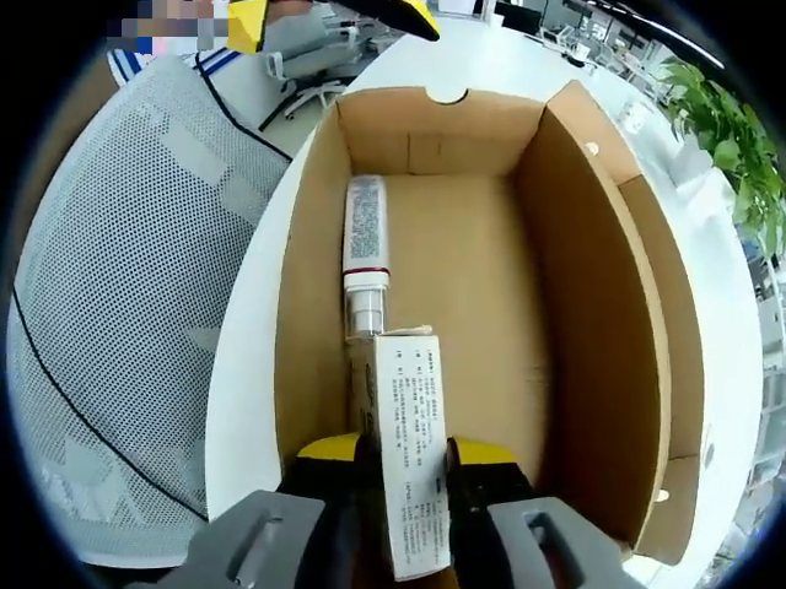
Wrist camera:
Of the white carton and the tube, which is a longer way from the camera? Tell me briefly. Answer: The tube is deeper.
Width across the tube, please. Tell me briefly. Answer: 27 mm
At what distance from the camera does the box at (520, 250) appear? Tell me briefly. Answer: 179 mm, roughly.
